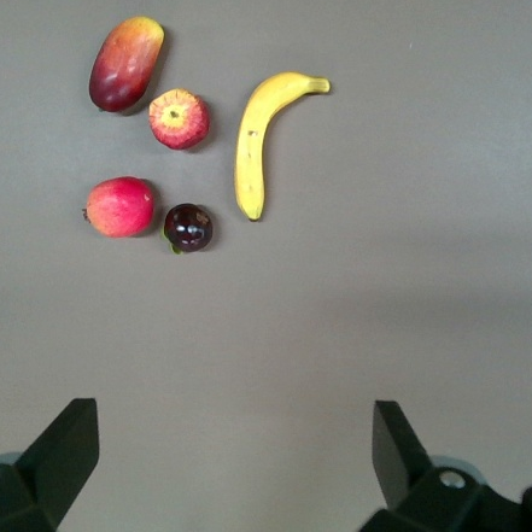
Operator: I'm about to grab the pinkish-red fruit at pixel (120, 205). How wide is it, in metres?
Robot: 0.078
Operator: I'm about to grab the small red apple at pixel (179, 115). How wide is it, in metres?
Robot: 0.068
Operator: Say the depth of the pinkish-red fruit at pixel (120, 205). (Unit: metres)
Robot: 0.549
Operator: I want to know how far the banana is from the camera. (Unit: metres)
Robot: 0.551
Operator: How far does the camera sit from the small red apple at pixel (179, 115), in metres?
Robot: 0.533
